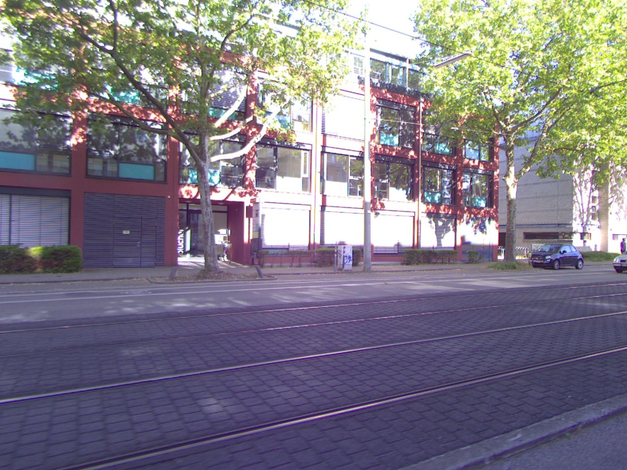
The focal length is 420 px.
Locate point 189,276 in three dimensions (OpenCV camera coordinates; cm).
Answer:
(-414, 134, 1407)

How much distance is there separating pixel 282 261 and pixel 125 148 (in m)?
13.3

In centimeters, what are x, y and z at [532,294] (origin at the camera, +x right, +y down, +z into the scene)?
(534, 139, 1021)

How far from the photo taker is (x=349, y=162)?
95.9 ft

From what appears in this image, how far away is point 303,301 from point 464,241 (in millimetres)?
23043

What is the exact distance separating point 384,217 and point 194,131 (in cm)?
1439

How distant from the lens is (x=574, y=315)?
7.48 meters

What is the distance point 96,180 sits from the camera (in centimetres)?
1770

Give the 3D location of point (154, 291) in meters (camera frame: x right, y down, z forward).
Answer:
(-4.03, 1.38, 10.67)

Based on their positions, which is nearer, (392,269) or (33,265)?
(33,265)

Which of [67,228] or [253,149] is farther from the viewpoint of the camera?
[253,149]

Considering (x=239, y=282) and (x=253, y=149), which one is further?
(x=253, y=149)

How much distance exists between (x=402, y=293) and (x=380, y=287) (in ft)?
5.89

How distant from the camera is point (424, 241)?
27210 mm

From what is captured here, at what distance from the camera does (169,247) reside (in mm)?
19220

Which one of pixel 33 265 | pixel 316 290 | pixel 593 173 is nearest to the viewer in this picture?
pixel 316 290

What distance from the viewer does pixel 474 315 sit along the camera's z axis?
288 inches

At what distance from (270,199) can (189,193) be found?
422 centimetres

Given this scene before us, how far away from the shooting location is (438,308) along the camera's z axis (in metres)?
7.86

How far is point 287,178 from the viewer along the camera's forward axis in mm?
22403

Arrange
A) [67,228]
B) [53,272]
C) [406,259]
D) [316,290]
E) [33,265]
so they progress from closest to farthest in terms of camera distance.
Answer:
[316,290] → [53,272] → [33,265] → [67,228] → [406,259]

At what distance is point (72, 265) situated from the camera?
16136 mm

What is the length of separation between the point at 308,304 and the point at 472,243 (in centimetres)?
2383
